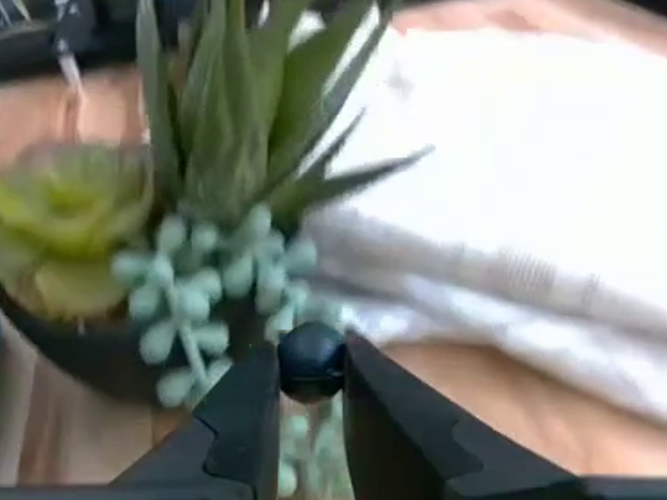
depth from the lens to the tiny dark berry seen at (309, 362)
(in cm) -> 10.1
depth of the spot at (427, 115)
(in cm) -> 29.1
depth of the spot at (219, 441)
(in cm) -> 6.6
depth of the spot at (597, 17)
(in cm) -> 45.6
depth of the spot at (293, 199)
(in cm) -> 16.1
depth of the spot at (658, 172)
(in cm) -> 24.4
